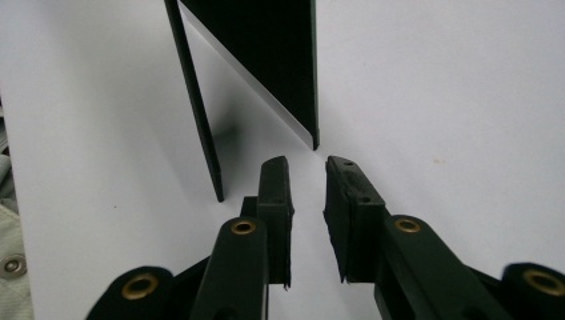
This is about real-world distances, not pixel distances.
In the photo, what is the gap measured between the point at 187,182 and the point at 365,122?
12.8 centimetres

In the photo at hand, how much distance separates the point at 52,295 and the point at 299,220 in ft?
0.471

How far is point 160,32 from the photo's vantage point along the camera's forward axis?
0.762 feet

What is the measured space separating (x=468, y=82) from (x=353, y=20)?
0.338ft

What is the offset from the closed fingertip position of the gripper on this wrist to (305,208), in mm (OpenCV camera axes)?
(6, 24, 69)

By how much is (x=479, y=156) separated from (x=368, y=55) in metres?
0.109

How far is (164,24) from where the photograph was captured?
23.6cm

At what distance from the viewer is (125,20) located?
236 mm

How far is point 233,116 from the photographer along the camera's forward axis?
0.671 feet

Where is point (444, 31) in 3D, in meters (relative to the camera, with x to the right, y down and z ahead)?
(0.136, -0.107, 0.240)

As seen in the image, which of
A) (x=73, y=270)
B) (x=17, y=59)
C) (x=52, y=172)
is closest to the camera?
(x=73, y=270)

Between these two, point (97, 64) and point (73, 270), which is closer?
point (73, 270)

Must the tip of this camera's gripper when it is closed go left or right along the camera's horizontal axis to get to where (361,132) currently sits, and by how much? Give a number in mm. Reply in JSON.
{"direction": "right", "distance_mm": 47}

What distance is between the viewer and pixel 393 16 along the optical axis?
246 millimetres

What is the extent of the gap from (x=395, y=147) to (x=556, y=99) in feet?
0.440

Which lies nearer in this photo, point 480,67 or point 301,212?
point 301,212

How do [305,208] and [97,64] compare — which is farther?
[97,64]

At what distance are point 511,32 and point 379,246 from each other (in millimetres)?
268

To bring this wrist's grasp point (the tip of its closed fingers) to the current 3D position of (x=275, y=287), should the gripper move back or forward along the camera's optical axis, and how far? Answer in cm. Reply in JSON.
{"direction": "forward", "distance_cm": 5.1}

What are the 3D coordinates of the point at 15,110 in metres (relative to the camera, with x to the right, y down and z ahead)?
(-0.188, -0.035, 0.203)

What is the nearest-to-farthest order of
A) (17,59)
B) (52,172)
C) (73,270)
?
(73,270), (52,172), (17,59)

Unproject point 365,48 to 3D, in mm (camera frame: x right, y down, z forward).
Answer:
(67, -89, 231)

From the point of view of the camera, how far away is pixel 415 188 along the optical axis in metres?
0.188

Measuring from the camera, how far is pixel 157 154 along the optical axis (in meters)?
0.192

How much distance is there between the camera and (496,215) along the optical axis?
182 mm

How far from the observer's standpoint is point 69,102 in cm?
20.6

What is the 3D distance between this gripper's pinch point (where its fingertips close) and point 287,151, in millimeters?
84
